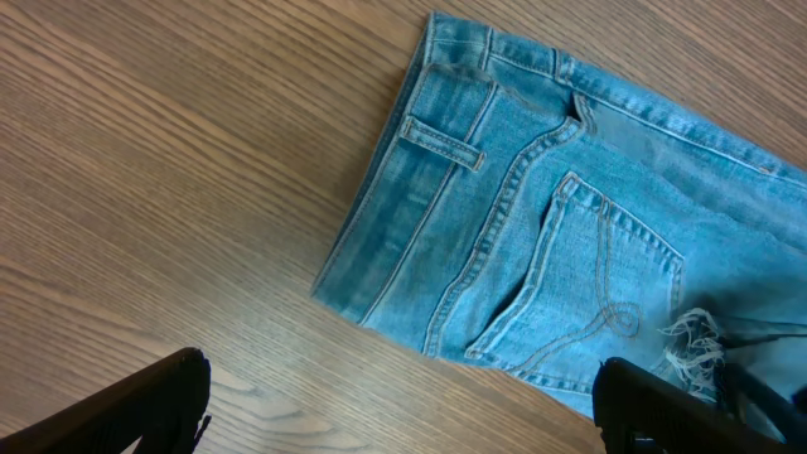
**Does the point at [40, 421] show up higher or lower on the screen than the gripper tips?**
lower

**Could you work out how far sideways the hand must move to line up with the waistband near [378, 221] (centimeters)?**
left 1.4 cm

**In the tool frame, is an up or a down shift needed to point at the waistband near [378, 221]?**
down

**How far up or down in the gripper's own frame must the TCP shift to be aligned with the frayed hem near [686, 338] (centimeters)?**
down 12.0 cm

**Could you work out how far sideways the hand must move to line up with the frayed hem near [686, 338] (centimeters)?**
right 19.5 cm

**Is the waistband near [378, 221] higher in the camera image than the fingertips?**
yes

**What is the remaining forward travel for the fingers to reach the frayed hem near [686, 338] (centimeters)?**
14.8 cm

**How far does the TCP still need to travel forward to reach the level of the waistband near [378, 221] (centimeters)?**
14.2 cm

